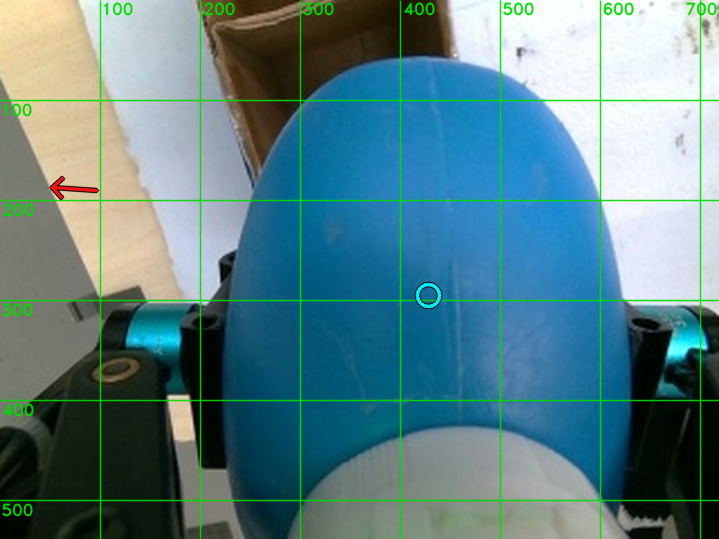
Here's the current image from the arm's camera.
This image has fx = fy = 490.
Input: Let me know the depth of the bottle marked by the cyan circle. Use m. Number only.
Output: 0.065
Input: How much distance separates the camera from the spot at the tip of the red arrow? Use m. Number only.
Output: 0.380
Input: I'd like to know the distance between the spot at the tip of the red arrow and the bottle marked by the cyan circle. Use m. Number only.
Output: 0.407
